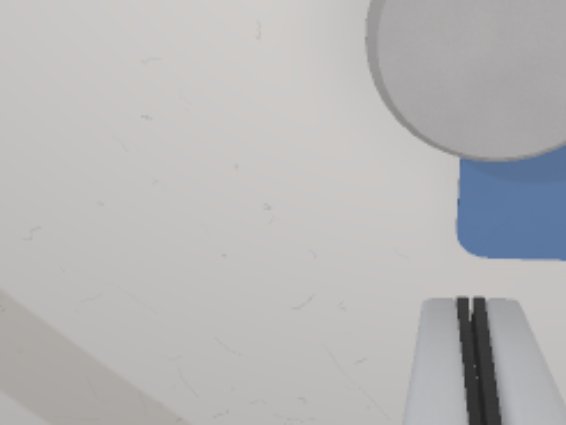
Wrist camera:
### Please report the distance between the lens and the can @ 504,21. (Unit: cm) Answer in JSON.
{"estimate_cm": 15.8}

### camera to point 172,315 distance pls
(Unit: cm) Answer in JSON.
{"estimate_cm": 32.5}

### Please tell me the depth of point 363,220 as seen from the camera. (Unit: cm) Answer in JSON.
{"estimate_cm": 26.1}

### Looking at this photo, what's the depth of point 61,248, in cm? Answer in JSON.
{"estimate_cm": 31.0}

